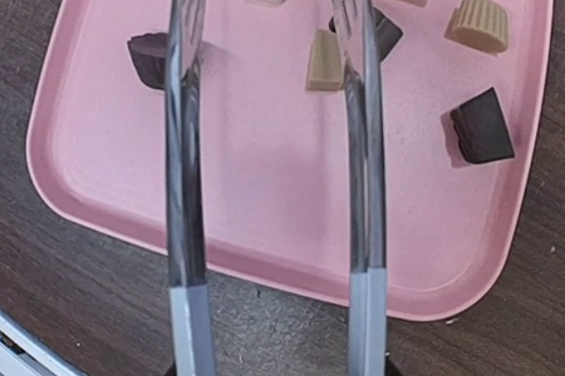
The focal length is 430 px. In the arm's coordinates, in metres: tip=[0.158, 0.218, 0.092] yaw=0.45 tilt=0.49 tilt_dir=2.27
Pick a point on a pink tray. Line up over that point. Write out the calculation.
Pink tray: pixel (245, 189)
Spot straight below the gripper: (305, 294)
Gap right in the image ≈ -0.026 m
Gap up in the image ≈ 0.043 m
Image right, in the arm's axes = (cos(yaw), sin(yaw)) = (cos(0.45), sin(0.45)) = (0.900, 0.435)
Image up, in the arm's axes = (-sin(yaw), cos(yaw)) = (-0.435, 0.900)
Move = gap right × image right + gap up × image up = -0.026 × (0.900, 0.435) + 0.043 × (-0.435, 0.900) = (-0.042, 0.027) m
Goal = tip + move = (0.158, 0.218) + (-0.042, 0.027) = (0.116, 0.245) m
Distance to move = √((-0.042)² + 0.027²) = 0.050 m
Lined up already (within 0.02 m)? 0.050 ≥ 0.02, so no
